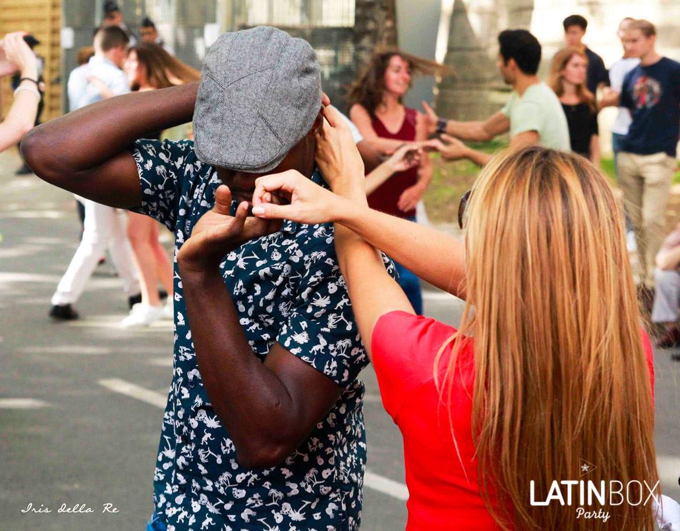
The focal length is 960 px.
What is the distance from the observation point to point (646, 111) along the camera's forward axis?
820 cm

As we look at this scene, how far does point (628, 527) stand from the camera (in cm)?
165

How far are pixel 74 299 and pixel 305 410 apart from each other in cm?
612

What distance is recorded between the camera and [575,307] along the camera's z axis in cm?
152

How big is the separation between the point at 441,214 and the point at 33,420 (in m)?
7.04

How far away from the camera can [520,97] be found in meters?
6.59

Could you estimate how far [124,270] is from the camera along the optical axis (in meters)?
7.92

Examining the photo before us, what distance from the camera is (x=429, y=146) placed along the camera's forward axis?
485 centimetres

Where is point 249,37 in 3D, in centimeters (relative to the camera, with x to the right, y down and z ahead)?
(-17, -42, 175)

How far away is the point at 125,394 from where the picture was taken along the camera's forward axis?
5809 millimetres

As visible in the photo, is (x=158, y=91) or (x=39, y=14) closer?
(x=158, y=91)

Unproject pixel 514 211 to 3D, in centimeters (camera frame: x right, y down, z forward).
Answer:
(28, -9, 155)

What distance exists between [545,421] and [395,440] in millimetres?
3683

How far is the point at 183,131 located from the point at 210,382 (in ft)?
20.2

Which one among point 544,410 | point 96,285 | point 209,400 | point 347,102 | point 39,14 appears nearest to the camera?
point 544,410

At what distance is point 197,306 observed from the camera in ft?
5.41

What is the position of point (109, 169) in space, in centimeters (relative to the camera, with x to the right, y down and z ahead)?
(-50, -21, 205)

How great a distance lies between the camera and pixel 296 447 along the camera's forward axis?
5.72 ft

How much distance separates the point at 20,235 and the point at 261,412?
33.6 feet

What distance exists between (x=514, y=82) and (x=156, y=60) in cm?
270

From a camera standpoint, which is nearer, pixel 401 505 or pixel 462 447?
pixel 462 447

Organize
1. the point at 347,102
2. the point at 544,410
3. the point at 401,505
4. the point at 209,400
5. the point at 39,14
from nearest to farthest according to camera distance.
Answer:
the point at 544,410 → the point at 209,400 → the point at 401,505 → the point at 347,102 → the point at 39,14

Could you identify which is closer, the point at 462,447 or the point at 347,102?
the point at 462,447
